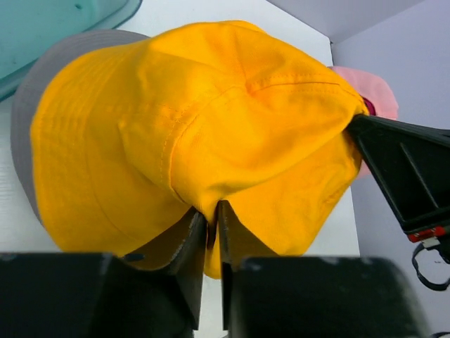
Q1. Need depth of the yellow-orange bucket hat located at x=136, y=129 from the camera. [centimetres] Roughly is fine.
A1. 14 cm

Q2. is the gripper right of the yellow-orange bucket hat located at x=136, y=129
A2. yes

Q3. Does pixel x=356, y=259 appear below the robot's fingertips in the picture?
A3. yes

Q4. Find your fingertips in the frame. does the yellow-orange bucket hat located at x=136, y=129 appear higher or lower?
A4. higher

